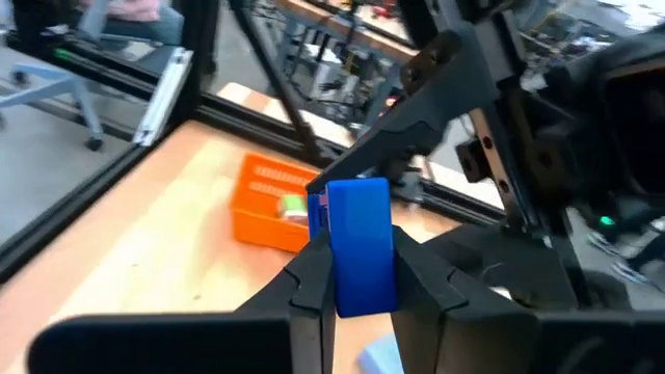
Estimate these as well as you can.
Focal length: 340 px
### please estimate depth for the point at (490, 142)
14.9 cm.

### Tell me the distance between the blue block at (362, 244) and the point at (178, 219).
35.9 cm.

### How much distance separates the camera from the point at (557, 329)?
3.5 cm.

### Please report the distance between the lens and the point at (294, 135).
59.7 cm.

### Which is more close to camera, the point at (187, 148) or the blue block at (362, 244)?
The blue block at (362, 244).

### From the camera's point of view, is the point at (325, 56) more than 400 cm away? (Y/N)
N.

